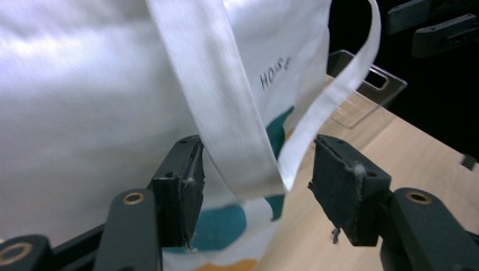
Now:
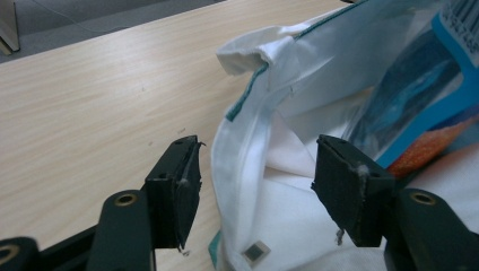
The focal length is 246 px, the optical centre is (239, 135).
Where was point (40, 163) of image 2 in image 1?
out of view
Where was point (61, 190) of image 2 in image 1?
out of view
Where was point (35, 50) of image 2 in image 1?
out of view
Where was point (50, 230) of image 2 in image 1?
out of view
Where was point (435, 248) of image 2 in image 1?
on the gripper
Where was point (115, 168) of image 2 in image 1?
out of view
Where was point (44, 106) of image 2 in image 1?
out of view
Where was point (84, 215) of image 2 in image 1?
out of view
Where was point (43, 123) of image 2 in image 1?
out of view
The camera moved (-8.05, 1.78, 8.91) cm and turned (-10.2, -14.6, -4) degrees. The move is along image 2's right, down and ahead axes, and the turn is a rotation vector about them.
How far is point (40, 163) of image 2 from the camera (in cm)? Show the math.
Same point in image 1: out of view, so can't triangulate
Depth by eye ~ 22.9 cm
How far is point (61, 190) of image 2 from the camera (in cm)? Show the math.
Same point in image 1: out of view, so can't triangulate
Depth by eye ~ 21.5 cm
